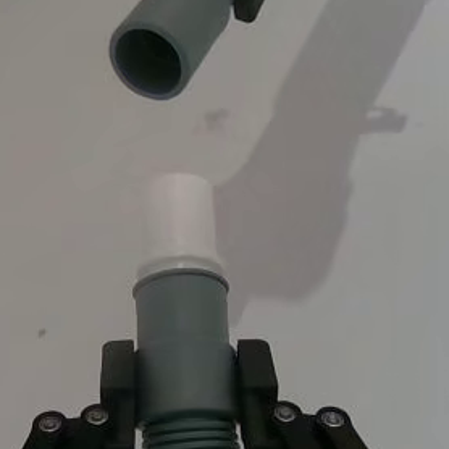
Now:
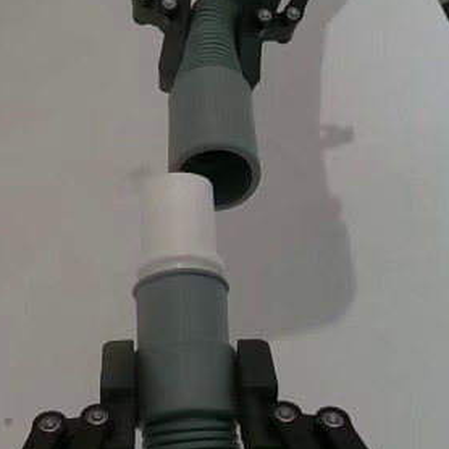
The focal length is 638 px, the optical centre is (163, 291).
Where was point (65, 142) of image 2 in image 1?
hidden
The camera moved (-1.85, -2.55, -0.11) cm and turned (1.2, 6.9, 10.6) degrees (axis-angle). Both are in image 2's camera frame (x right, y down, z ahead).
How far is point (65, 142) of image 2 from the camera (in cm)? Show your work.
Same point in image 1: hidden, so can't triangulate
Depth ≈ 41.8 cm
